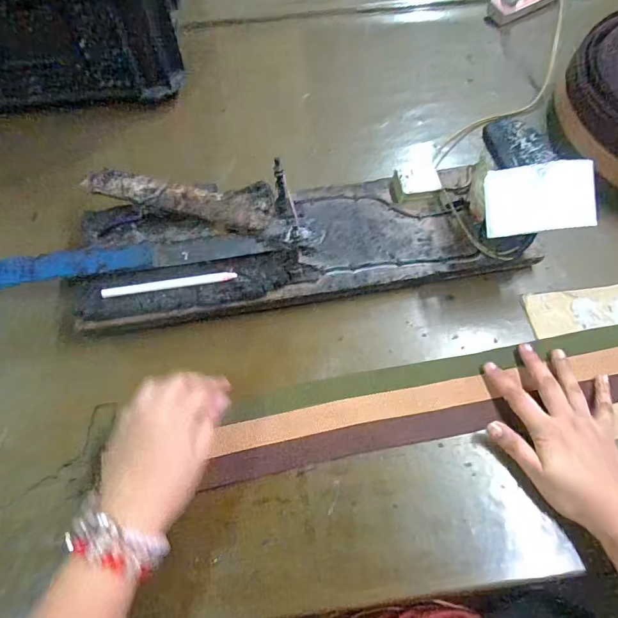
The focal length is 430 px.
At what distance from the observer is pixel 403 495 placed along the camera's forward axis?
0.384 metres

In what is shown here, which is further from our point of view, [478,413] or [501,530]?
[478,413]

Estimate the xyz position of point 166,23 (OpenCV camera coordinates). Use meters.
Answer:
(-0.194, -0.390, 0.585)

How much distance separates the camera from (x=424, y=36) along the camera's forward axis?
71.7 cm

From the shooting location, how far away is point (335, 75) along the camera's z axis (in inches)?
28.74

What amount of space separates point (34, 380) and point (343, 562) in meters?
0.346

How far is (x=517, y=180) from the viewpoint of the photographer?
400 millimetres

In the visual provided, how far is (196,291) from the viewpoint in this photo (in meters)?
0.443

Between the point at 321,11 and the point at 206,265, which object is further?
the point at 321,11

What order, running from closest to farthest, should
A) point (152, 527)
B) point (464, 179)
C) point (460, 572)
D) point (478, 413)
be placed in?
point (152, 527) < point (460, 572) < point (478, 413) < point (464, 179)

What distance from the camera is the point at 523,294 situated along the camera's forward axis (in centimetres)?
47.5

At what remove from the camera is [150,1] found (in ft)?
1.796

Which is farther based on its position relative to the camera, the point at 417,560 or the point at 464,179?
the point at 464,179

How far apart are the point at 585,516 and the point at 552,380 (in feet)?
0.376

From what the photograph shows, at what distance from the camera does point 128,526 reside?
0.937ft

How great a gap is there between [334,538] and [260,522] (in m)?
0.065

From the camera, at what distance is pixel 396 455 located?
40.0 centimetres

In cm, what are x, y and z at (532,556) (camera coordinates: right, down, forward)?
(18.5, 20.5, 35.4)

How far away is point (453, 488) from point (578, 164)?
31.6 cm

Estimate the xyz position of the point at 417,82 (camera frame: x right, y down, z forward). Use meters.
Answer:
(0.176, -0.367, 0.695)

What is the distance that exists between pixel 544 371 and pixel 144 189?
0.447 meters

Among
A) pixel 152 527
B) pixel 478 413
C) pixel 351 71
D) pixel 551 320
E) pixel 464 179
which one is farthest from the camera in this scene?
pixel 351 71

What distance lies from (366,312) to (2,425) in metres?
0.377
